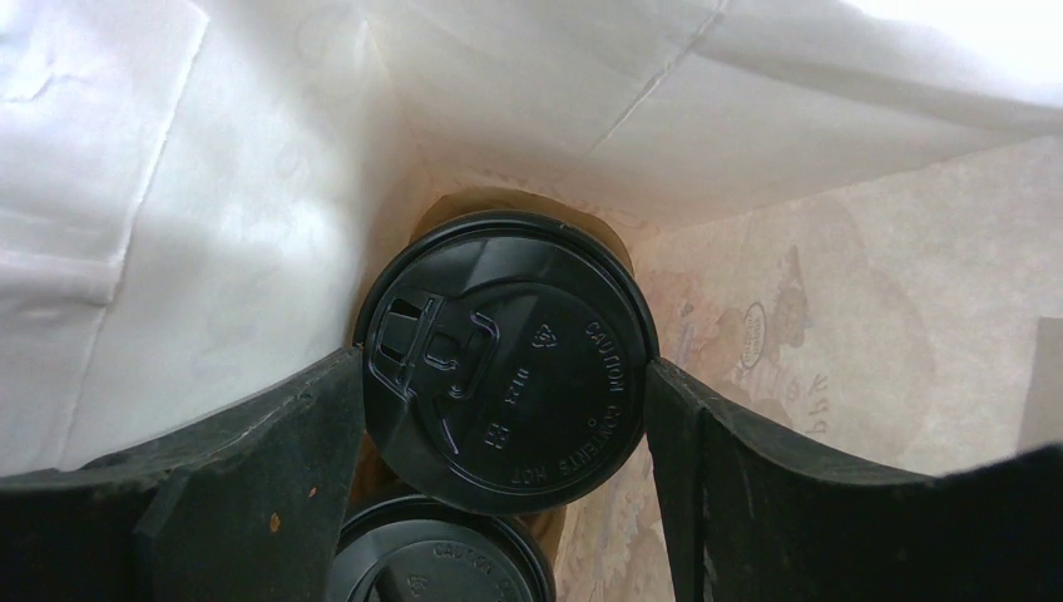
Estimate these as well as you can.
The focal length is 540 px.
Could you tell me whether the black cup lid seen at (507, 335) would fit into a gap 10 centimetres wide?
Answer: yes
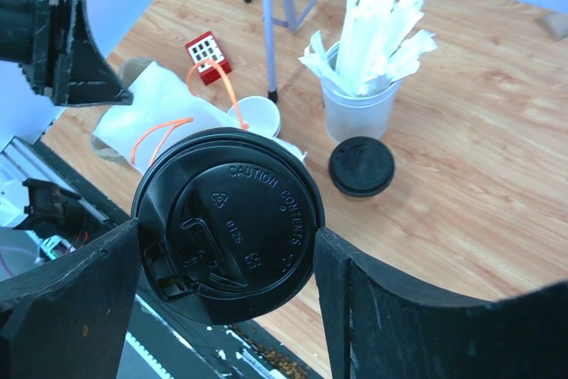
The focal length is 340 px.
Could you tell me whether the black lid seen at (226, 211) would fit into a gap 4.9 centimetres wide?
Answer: no
